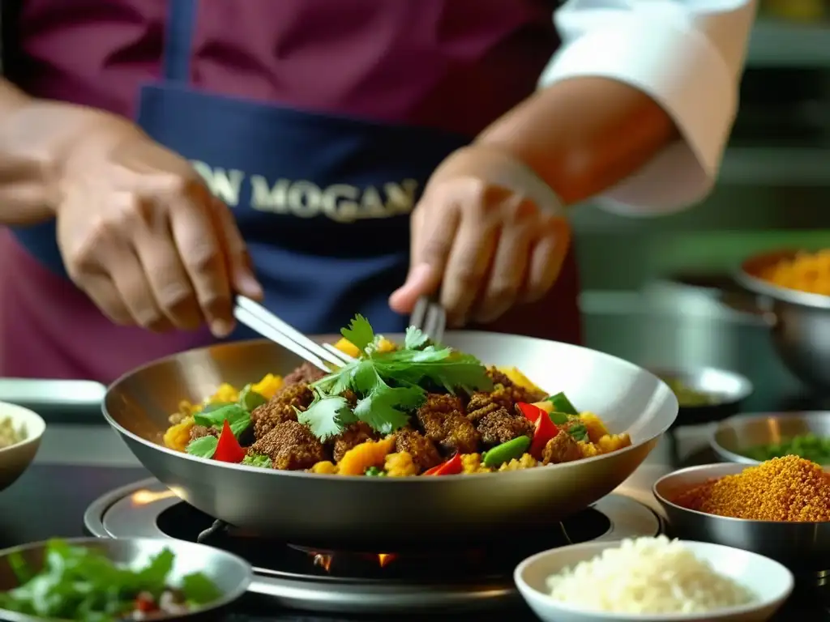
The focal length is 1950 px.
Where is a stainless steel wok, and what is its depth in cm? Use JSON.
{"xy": [390, 497], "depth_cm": 96.5}
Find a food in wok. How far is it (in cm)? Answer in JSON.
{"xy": [392, 415], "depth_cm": 106.3}
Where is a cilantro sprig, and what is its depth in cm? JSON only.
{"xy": [388, 381], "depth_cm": 108.8}
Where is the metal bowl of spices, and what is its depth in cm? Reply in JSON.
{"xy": [704, 392], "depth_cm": 138.7}
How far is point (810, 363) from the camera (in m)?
1.416
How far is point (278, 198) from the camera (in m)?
1.470
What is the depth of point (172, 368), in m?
1.214
